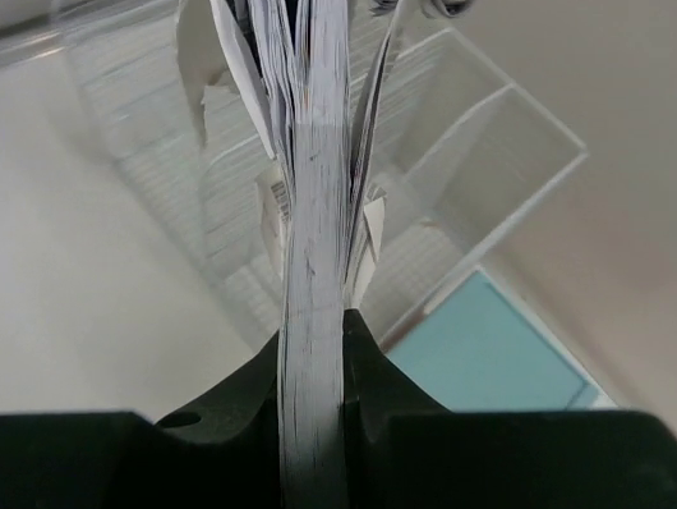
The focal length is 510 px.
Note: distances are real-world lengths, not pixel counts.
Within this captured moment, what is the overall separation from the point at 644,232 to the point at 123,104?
651 millimetres

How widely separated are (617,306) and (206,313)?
47.2 centimetres

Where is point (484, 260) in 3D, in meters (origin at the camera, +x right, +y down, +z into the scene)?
(0.200, 0.008, 0.687)

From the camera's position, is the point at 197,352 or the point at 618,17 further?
the point at 197,352

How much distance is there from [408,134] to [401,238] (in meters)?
0.14

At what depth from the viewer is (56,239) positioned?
0.60 m

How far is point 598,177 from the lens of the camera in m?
0.50

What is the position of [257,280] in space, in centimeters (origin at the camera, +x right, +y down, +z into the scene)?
(-9.9, 3.2, 61.9)

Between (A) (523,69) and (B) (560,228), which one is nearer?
(A) (523,69)

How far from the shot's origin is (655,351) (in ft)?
1.82

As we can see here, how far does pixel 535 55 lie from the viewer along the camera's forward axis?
47.9 cm

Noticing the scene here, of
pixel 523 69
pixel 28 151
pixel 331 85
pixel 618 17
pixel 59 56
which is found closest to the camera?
pixel 331 85

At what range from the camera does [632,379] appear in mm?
607

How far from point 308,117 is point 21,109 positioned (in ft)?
2.38

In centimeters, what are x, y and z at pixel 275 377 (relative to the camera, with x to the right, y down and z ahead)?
(-1.1, 2.2, 9.2)

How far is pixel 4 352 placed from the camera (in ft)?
1.75

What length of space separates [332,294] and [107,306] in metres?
0.55

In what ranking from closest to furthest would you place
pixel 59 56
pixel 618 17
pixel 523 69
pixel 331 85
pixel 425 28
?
pixel 331 85 → pixel 618 17 → pixel 523 69 → pixel 425 28 → pixel 59 56

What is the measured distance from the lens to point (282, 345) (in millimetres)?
93

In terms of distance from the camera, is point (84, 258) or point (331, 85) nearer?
point (331, 85)

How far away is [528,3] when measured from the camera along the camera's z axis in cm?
45.6

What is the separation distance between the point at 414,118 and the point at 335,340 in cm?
56.7

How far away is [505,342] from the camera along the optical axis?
1.570ft
